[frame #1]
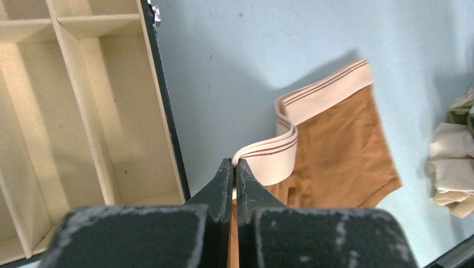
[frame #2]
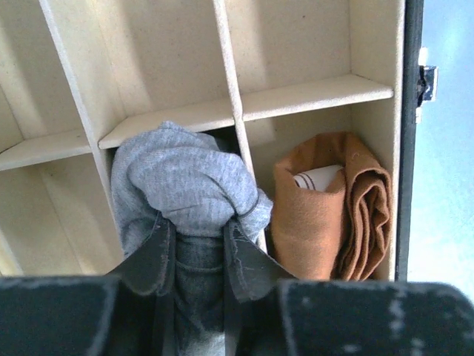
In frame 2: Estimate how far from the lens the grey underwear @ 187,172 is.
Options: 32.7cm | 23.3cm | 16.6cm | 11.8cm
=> 11.8cm
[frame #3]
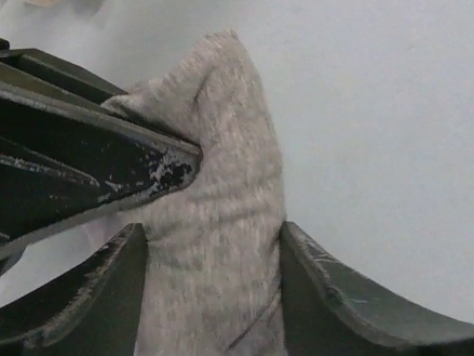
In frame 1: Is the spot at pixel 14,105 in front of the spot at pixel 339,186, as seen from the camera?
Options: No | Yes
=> Yes
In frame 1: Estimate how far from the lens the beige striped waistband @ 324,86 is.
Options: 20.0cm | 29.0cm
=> 29.0cm
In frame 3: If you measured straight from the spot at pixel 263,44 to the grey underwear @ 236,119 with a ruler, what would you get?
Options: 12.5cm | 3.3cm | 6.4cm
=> 3.3cm
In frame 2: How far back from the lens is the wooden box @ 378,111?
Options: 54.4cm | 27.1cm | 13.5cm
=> 13.5cm
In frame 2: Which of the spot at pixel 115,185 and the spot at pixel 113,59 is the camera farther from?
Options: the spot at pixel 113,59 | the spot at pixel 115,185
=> the spot at pixel 113,59
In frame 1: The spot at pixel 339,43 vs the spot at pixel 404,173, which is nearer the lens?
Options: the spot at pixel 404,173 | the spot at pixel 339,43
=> the spot at pixel 339,43
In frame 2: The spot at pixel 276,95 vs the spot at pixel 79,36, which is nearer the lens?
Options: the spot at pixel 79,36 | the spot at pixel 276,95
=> the spot at pixel 79,36
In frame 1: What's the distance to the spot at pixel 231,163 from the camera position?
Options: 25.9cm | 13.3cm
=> 13.3cm
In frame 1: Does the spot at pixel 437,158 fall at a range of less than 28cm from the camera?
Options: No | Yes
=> No
